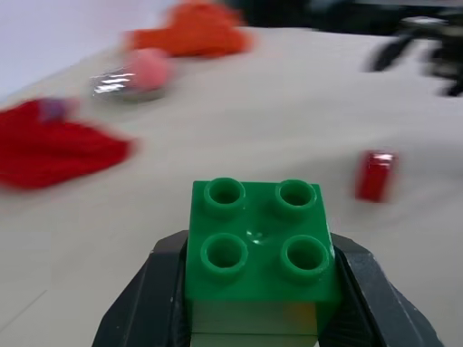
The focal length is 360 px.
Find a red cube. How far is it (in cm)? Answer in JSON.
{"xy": [379, 163], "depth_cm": 32.6}
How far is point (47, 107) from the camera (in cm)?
39.9
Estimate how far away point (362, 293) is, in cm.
6.6
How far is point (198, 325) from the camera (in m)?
0.081
